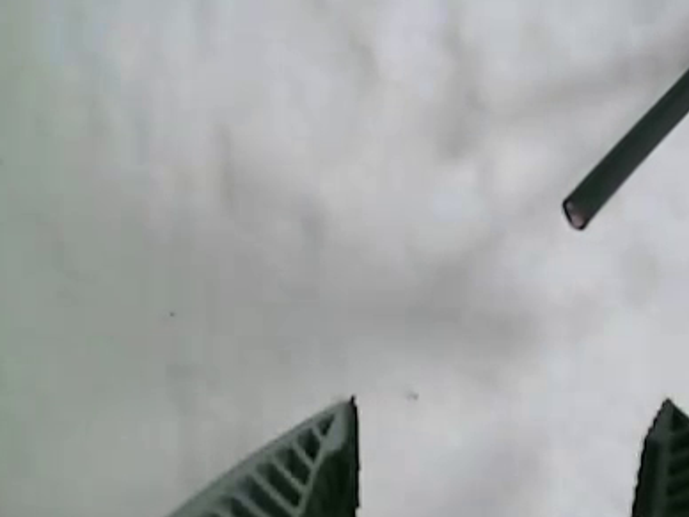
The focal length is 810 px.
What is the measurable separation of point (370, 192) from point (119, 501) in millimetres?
72

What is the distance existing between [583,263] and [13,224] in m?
0.094

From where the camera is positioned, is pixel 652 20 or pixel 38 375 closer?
pixel 652 20

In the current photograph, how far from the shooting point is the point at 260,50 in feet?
0.419

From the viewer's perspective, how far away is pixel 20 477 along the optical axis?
0.489 feet

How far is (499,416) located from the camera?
0.135m

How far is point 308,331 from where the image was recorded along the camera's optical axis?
0.446 feet

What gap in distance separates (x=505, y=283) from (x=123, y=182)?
6.5 cm

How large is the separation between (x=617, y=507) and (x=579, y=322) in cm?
3.3

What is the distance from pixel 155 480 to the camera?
0.146 meters

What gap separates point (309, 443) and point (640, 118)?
2.75 inches

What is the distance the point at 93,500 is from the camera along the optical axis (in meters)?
0.148

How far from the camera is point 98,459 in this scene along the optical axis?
14.6cm

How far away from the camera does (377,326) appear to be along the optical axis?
134mm

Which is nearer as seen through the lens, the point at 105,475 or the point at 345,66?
the point at 345,66

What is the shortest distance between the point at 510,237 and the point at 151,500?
7.9cm

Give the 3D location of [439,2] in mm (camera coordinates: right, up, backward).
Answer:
(14, 39, -123)

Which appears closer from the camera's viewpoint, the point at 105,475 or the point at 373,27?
the point at 373,27

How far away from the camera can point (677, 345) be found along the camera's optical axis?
0.128 meters

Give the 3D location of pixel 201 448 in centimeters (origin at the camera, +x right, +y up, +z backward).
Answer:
(-2.5, -3.3, -14.3)

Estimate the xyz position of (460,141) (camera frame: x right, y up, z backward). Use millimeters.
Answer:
(18, 18, -126)
